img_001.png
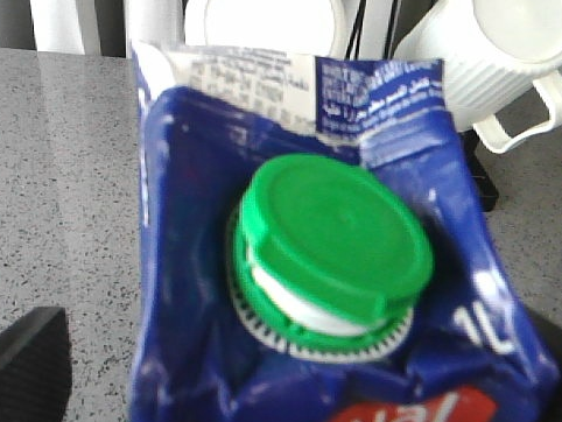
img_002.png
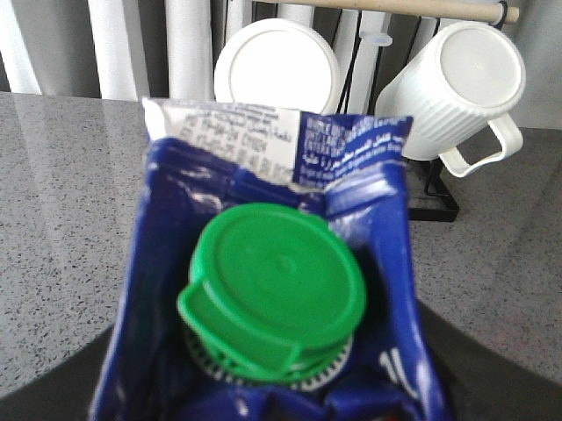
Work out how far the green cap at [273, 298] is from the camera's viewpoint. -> 7.0 cm
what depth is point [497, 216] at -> 42.1 cm
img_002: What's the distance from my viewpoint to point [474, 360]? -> 7.1 cm
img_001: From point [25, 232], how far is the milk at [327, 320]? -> 31.5 cm
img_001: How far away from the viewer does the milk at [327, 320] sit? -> 8.2 cm
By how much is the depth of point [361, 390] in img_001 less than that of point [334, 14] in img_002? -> 40.7 cm
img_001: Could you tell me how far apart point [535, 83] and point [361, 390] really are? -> 29.0 cm
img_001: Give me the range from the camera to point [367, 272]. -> 8.1 cm
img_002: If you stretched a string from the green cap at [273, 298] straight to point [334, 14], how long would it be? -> 47.9 cm
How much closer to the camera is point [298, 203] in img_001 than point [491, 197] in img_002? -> 36.0 cm
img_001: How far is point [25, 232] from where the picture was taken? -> 35.2 cm
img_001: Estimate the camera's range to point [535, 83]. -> 32.4 cm
